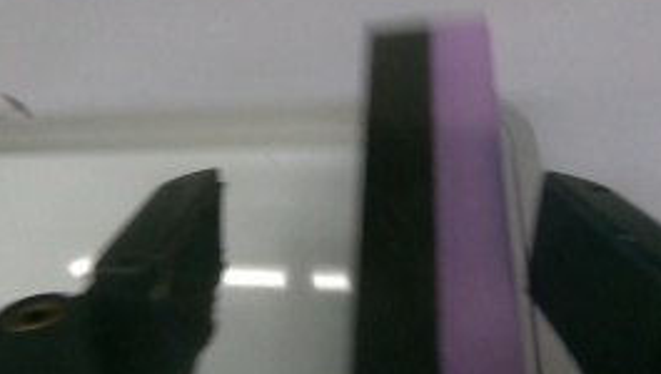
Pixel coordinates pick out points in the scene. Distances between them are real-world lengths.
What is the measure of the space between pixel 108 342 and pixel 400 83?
0.206ft

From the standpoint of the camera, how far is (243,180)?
173 mm

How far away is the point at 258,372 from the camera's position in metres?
0.142

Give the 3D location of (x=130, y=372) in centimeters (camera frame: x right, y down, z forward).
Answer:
(-2.5, 2.3, 6.7)

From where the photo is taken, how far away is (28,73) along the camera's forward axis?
23.0 cm

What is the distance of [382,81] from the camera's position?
0.325 feet

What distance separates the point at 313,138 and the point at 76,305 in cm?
12.1

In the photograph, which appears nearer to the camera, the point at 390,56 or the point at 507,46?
the point at 390,56

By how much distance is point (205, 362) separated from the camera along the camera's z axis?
145 millimetres

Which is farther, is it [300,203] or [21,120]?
[21,120]

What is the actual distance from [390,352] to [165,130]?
134 millimetres

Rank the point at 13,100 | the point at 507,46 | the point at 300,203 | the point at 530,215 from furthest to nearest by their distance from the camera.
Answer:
1. the point at 13,100
2. the point at 507,46
3. the point at 300,203
4. the point at 530,215

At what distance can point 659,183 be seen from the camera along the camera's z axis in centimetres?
16.1

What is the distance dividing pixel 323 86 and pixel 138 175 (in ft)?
0.239

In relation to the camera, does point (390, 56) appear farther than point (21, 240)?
No

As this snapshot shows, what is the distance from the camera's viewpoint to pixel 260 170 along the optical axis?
0.174 meters

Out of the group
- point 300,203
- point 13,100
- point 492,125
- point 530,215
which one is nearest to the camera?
point 492,125

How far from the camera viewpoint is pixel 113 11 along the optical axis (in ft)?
0.803

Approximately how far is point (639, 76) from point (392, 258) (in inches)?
5.68

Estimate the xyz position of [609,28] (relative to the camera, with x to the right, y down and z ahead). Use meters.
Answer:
(0.101, -0.057, 0.195)

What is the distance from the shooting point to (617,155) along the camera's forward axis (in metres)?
0.168

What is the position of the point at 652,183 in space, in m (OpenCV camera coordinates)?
(0.096, -0.001, 0.162)

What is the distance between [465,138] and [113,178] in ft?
0.431
